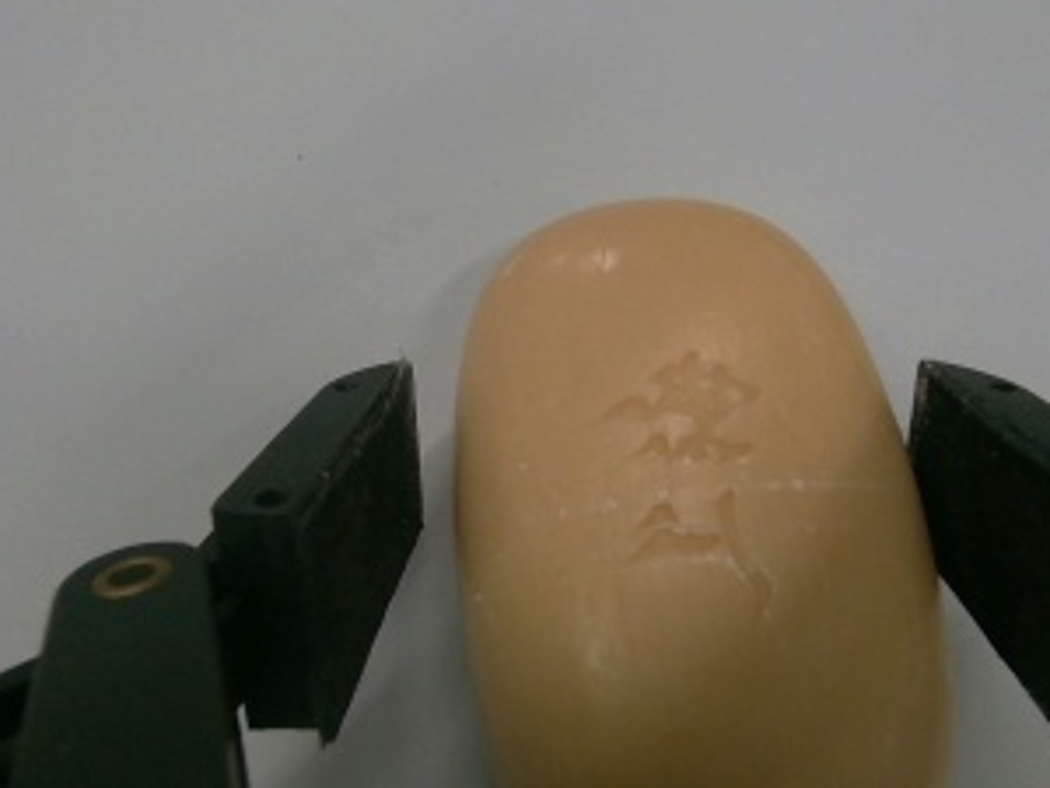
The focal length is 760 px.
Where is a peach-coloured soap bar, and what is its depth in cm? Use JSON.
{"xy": [698, 551], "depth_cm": 7.3}
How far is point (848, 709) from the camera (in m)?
0.071
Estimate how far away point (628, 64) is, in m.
0.148
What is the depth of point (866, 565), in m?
0.076
